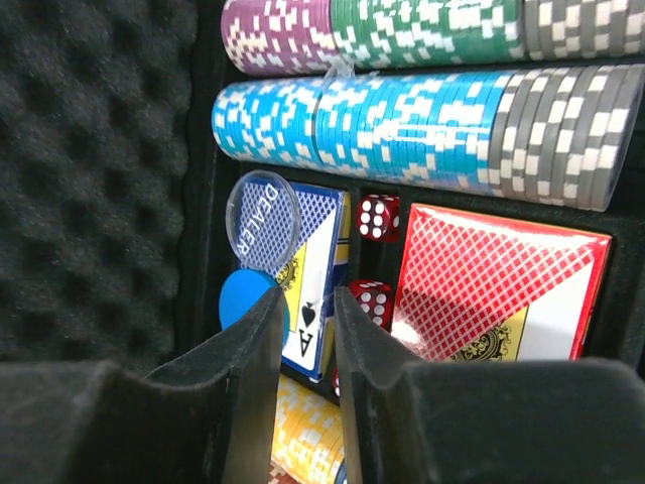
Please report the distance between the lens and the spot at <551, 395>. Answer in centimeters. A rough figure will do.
3 cm
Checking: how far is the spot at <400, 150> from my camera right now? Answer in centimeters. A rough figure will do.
13 cm
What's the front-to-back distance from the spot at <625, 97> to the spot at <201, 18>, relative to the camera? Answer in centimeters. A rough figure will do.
11 cm
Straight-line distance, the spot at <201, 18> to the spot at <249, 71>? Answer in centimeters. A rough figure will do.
4 cm
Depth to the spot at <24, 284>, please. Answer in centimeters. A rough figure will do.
18 cm
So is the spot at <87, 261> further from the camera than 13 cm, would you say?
yes
